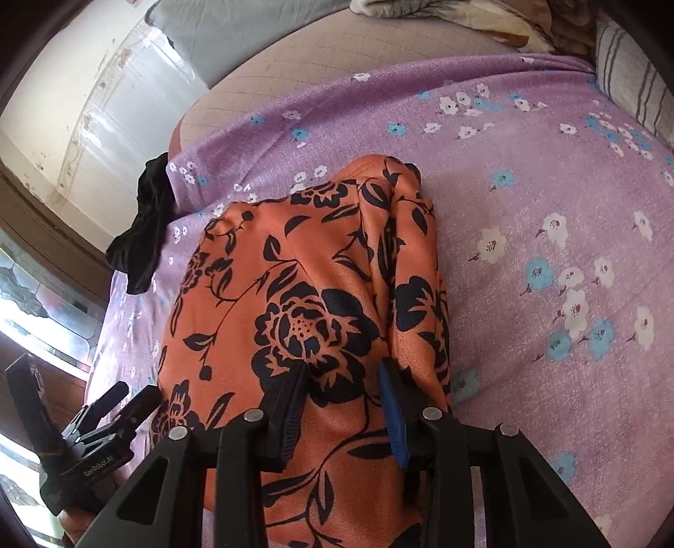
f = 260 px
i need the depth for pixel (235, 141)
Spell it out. Thirty-four centimetres.
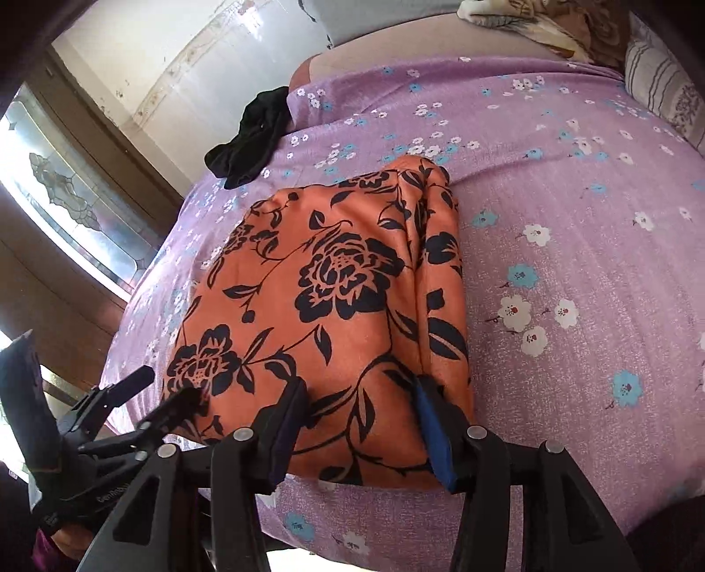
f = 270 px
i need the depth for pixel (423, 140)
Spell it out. Thirty-two centimetres.
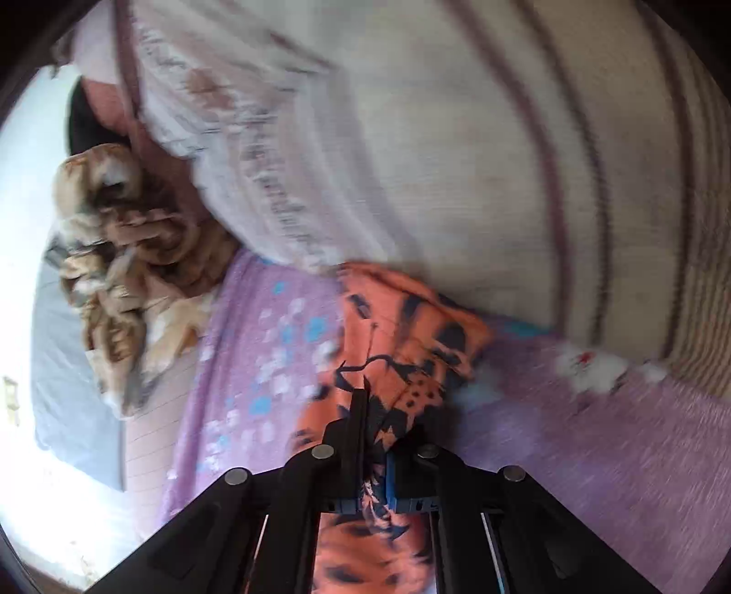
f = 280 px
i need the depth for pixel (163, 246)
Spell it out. Twenty-nine centimetres.
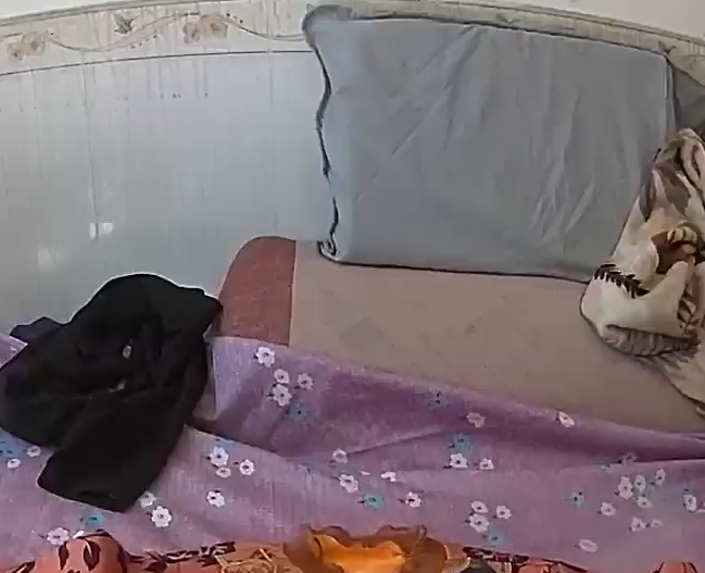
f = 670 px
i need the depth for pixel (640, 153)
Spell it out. Ninety-five centimetres.
